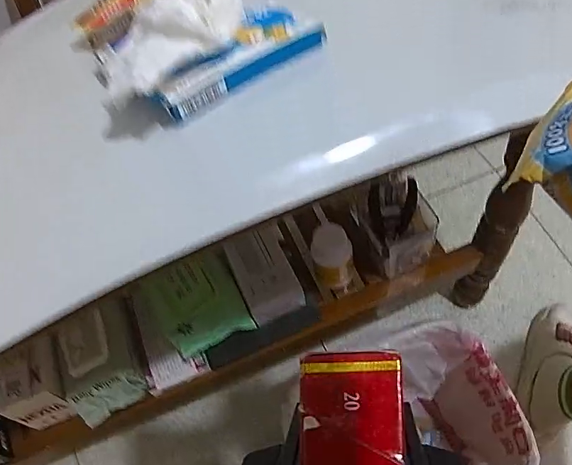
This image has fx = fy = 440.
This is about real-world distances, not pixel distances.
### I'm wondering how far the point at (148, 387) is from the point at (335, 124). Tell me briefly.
About 41.6 cm, straight-line.

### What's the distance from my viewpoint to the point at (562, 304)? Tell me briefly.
Somewhere near 63.9 cm.

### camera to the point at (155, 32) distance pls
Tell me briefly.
21.5 cm, roughly.

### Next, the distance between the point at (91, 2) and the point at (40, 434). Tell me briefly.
Looks like 56.0 cm.

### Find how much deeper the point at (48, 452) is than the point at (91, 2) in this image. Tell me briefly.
I'd say 8.8 cm.

